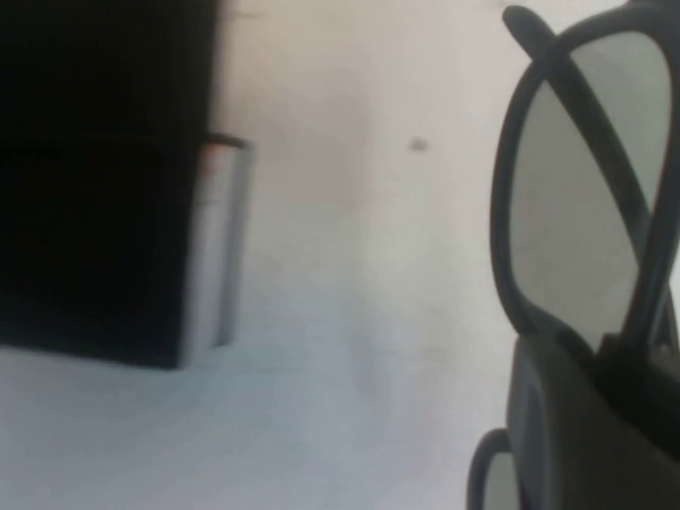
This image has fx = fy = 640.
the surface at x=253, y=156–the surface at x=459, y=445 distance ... 5 in.
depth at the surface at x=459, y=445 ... 8 in.
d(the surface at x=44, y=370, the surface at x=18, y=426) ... 1 in.
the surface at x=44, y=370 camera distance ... 9 in.
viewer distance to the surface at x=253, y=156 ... 8 in.
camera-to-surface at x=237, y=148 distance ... 8 in.
